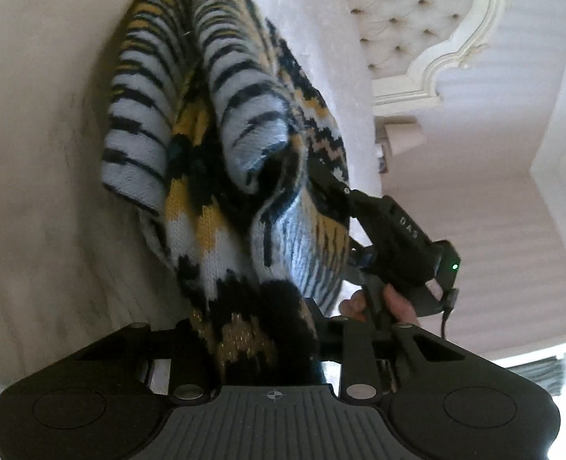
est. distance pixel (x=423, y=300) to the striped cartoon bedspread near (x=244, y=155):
striped cartoon bedspread not visible
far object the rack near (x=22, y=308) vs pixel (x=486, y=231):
not in this picture
the white bedspread near (x=34, y=173) distance to camera:
63 millimeters
depth at pixel (x=32, y=204):
62 millimeters
knitted sweater position in the image:
(x=238, y=142)
closest between pixel (x=366, y=159) and pixel (x=138, y=365):
pixel (x=138, y=365)
the tufted cream headboard depth value:
923 millimeters
